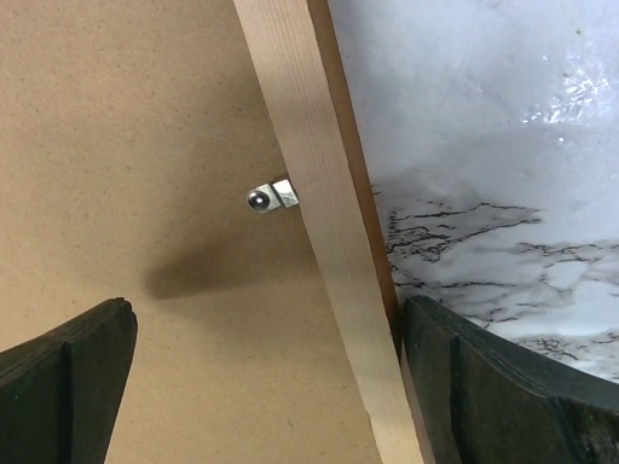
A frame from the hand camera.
Which object, the point at (131, 454) or the point at (385, 273), has more distance to the camera? Answer: The point at (131, 454).
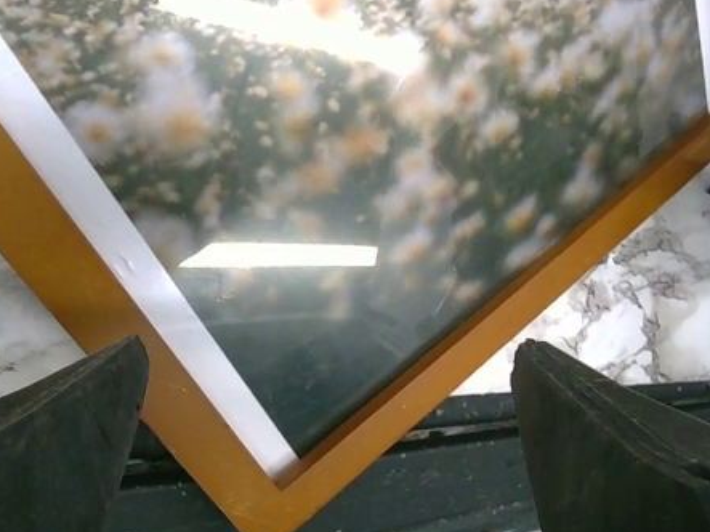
Which object, the point at (151, 117) or the point at (515, 47), has more distance to the camera? Answer: The point at (515, 47).
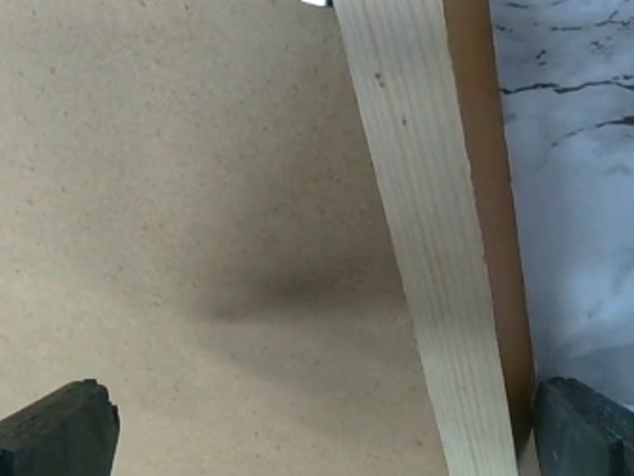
Which object, the point at (280, 248) or the point at (629, 59), has more distance to the camera? Answer: The point at (280, 248).
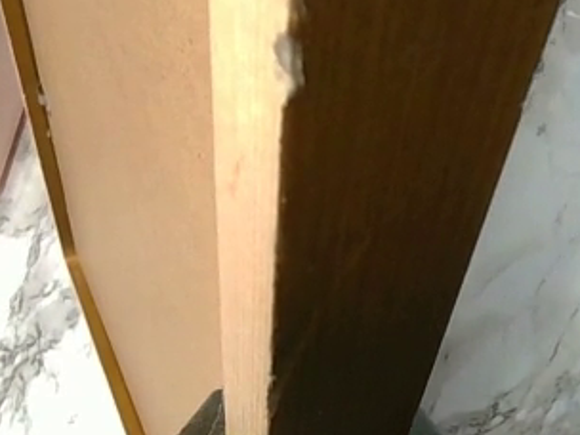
Which object, the point at (485, 401) or the point at (42, 269), has more distance to the camera? Answer: The point at (42, 269).
